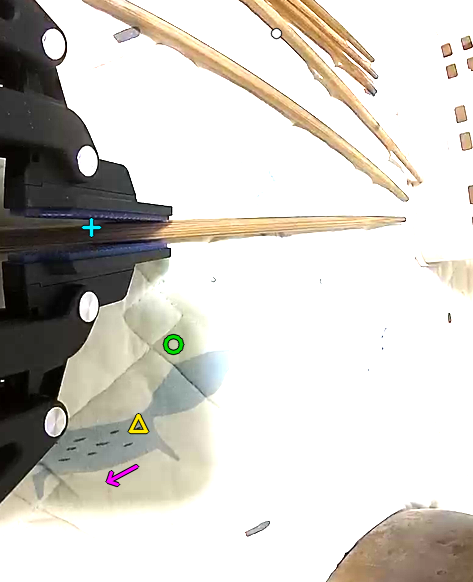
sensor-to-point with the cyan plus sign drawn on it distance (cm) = 11.2
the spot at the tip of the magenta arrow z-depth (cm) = 11.6
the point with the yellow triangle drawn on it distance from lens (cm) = 12.4
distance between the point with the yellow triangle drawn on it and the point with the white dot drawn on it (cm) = 19.8
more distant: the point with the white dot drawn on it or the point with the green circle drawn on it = point with the white dot drawn on it
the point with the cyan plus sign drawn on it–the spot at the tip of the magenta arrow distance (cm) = 8.8
